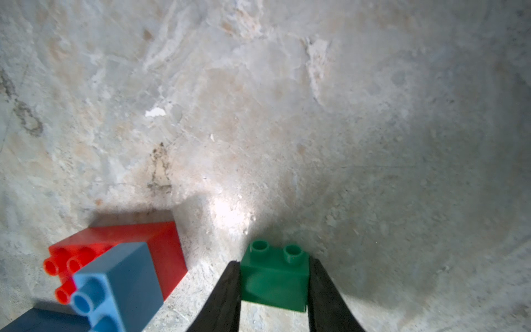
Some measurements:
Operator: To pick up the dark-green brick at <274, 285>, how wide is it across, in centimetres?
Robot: 3.0cm
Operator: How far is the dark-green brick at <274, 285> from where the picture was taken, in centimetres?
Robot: 8.2cm
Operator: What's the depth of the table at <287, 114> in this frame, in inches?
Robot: 3.2in
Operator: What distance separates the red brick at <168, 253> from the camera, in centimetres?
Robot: 9.5cm
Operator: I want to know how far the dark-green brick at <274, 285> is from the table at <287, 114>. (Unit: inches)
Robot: 2.7in
